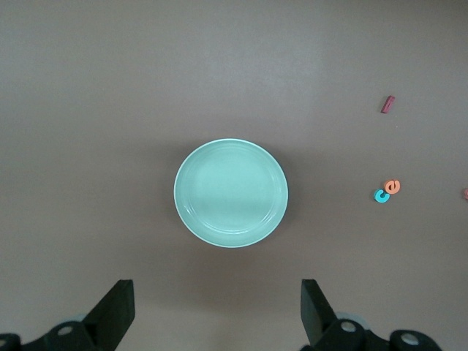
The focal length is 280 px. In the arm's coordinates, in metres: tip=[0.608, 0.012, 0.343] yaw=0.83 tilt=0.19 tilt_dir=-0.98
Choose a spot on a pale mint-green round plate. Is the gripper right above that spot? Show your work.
Pale mint-green round plate: at (231, 186)
Going straight down, the gripper lands at: (239, 160)
Error right in the image: about -0.015 m
Error up in the image: about -0.047 m
Image right, in the arm's axes = (cos(yaw), sin(yaw)) = (cos(0.83), sin(0.83)) = (0.675, 0.738)
Image up, in the arm's axes = (-sin(yaw), cos(yaw)) = (-0.738, 0.675)
Move = error right * image right + error up * image up = -0.015 * (0.675, 0.738) + (-0.047) * (-0.738, 0.675) = (0.025, -0.043) m
Target = tip + move = (0.608, 0.012) + (0.025, -0.043) = (0.633, -0.031) m
Length of the move = sqrt(0.025^2 + (-0.043)^2) = 0.050 m
Lined up (within 0.02 m)? 0.050 >= 0.02, so no
